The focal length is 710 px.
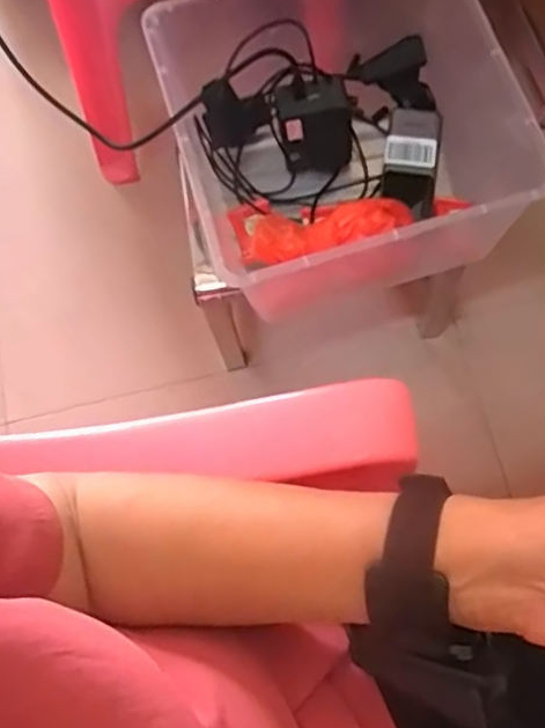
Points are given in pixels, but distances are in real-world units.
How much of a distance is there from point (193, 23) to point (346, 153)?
0.196 meters

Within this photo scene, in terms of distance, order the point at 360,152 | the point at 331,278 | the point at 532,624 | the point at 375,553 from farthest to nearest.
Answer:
the point at 360,152, the point at 331,278, the point at 375,553, the point at 532,624

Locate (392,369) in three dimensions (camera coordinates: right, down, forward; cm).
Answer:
(15.9, 1.0, 92.1)

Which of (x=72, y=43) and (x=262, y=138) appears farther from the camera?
(x=72, y=43)

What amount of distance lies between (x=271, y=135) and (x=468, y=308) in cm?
35.6

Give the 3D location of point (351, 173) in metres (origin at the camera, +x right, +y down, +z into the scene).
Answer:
(0.088, -0.208, 0.791)

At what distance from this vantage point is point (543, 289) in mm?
948

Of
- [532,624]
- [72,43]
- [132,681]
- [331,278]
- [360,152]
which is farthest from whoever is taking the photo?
[72,43]

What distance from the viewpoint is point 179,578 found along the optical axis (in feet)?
0.974

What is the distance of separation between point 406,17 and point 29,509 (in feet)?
2.227

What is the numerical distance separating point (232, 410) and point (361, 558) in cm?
13.6

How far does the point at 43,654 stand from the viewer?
0.217 metres

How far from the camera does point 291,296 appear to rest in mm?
675

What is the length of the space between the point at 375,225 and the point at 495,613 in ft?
1.420

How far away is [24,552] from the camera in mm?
286

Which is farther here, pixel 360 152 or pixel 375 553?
pixel 360 152

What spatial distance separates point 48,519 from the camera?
31.0cm

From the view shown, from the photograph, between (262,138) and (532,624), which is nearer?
(532,624)

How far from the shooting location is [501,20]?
106.5 centimetres

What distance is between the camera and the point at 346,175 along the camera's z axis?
0.789 m

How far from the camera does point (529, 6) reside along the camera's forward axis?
48.88 inches

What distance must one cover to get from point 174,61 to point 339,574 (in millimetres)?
614

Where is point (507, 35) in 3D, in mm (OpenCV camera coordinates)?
(347, -479, 1054)
